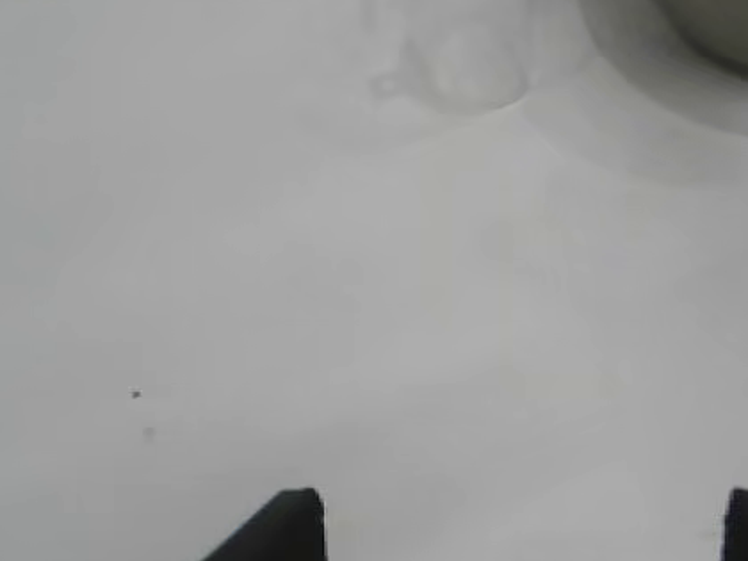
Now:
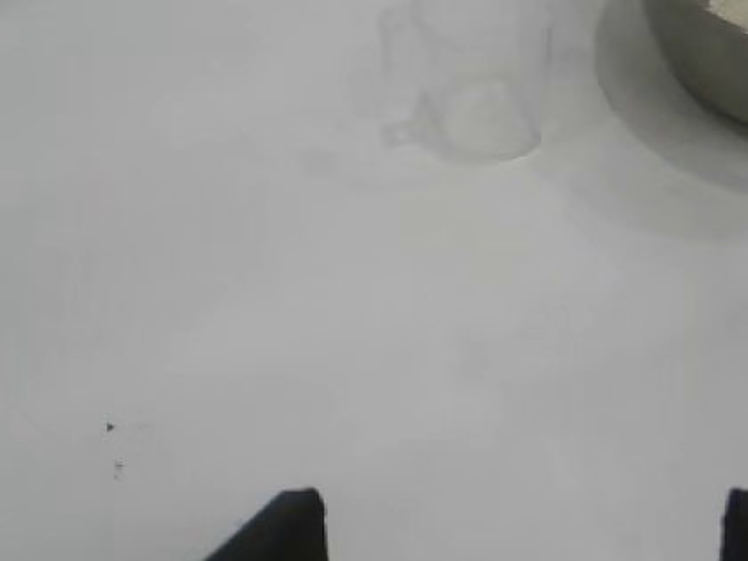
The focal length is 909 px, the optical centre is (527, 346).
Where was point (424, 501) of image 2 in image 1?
[433, 457]
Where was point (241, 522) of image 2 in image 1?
[261, 484]
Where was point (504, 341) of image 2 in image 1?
[502, 296]
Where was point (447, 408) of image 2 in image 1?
[451, 366]
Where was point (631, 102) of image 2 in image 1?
[619, 41]
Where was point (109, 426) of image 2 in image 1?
[134, 394]
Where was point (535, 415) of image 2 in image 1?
[535, 369]
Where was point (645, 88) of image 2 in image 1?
[633, 25]
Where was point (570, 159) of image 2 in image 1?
[560, 105]
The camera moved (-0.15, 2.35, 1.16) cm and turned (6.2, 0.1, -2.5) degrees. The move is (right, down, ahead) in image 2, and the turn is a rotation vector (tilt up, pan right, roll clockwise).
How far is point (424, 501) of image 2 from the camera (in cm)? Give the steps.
Match in image 1: (433, 457)
Lens distortion: small
Corrected for the turn = (433, 457) rotated by (-6.2, -0.1, 2.5) degrees = (423, 554)
Disparity in y = 554 - 501 = 53 px
Pixels from centre = 554 - 346 = 208 px
Depth = (focal length · move down - pixels from centre · move ahead) / disparity = (909 · 2.35 - 208 · 1.16) / 53 = (2136.15 - 241.28) / 53 = 1894.87 / 53 = 35.8 cm
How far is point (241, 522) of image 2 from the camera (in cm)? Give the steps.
Match in image 1: (261, 484)
Lens distortion: small
Corrected for the turn = (261, 484) rotated by (-6.2, -0.1, 2.5) degrees = (245, 575)
Disparity in y = 575 - 522 = 53 px
Pixels from centre = 575 - 346 = 229 px
Depth = (focal length · move down - pixels from centre · move ahead) / disparity = (909 · 2.35 - 229 · 1.16) / 53 = (2136.15 - 265.64) / 53 = 1870.51 / 53 = 35.3 cm
